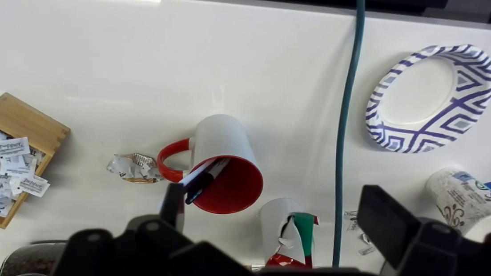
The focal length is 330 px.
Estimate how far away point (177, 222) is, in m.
0.128
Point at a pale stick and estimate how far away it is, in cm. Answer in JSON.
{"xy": [194, 174], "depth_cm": 37.0}
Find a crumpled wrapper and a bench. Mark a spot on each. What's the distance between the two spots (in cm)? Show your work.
Crumpled wrapper: at (134, 168), depth ≈ 46.3 cm
Bench: at (121, 66), depth ≈ 40.6 cm
Difference across the image ≈ 12.8 cm
Depth difference = 46.3 - 40.6 = 5.7 cm
Distance = √(difference across the image² + depth difference²) = √(12.8² + 5.7²) = 14.0 cm
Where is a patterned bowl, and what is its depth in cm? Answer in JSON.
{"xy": [473, 91], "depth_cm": 40.7}
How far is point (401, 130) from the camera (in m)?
0.454
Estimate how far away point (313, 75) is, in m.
0.416
